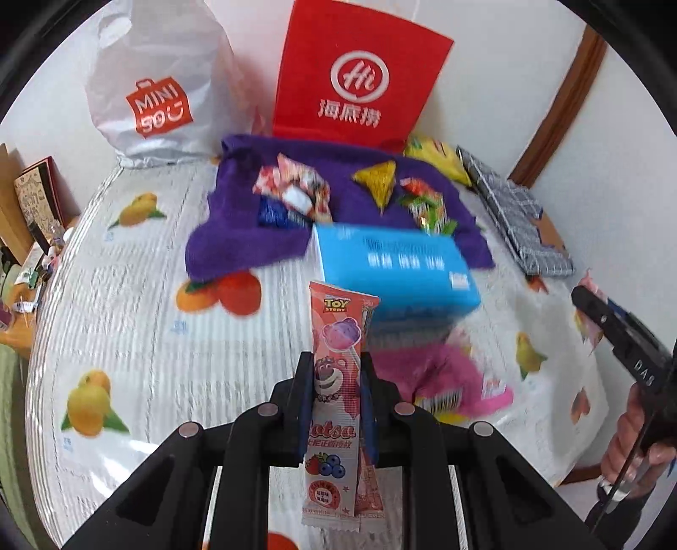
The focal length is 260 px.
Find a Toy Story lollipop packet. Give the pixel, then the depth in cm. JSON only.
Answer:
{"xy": [337, 381], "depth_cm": 10.7}

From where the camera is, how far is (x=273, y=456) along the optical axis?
63 mm

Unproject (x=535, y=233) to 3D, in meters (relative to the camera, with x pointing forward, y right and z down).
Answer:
(0.429, 0.439, -0.132)

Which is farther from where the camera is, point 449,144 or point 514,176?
point 514,176

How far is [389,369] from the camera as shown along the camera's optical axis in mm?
212

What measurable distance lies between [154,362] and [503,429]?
0.34 metres

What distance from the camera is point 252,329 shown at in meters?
0.21

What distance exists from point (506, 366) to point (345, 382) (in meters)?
0.26

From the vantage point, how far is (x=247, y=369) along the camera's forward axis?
0.639 feet

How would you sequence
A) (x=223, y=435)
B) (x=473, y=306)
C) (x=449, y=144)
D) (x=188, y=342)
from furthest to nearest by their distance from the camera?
(x=449, y=144) > (x=473, y=306) > (x=188, y=342) > (x=223, y=435)

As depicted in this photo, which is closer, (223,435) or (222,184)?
(223,435)

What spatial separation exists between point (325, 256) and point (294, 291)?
60 mm

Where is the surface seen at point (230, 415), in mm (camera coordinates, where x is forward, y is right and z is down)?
(171, -78, 92)

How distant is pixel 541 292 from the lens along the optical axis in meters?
0.35

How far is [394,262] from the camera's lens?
0.688 feet

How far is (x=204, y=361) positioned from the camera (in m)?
0.19

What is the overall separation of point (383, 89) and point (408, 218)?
0.20m

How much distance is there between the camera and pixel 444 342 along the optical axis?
9.24 inches
